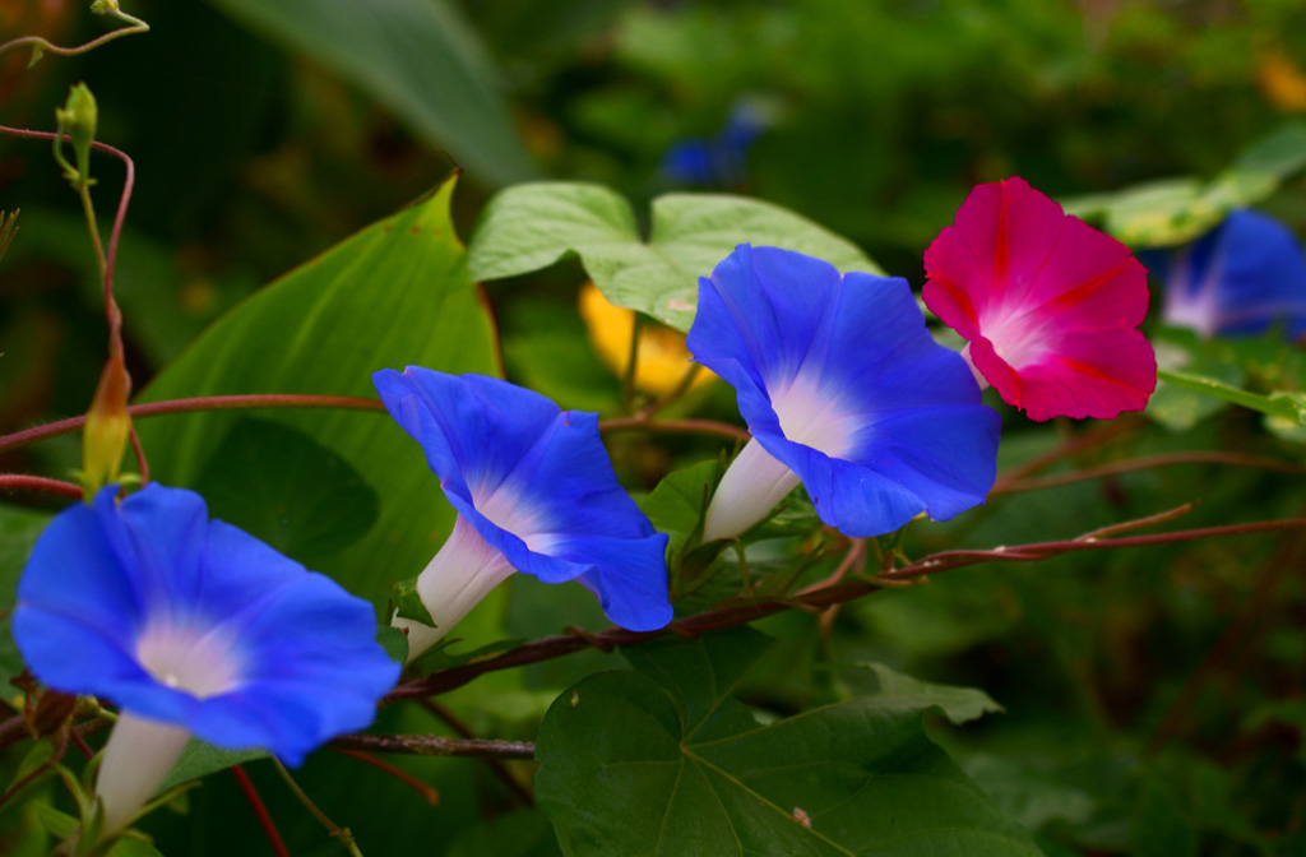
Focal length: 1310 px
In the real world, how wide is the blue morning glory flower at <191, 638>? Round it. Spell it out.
Six centimetres.

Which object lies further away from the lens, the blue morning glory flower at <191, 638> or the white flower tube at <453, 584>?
The white flower tube.

